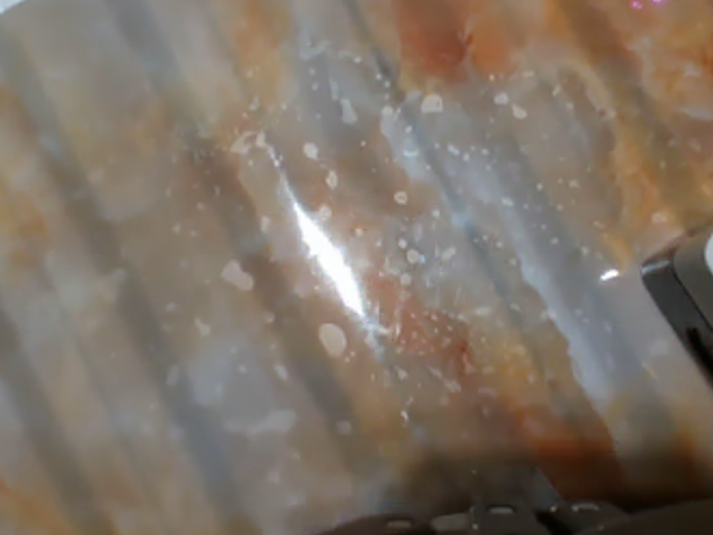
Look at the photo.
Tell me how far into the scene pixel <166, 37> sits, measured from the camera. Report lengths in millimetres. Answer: 340 mm
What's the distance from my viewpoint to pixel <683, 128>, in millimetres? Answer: 331 mm
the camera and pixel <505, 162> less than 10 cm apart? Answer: no
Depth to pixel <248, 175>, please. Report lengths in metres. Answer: 0.334 m
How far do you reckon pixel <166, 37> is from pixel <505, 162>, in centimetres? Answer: 12.5 cm
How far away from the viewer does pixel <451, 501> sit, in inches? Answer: 12.7 in
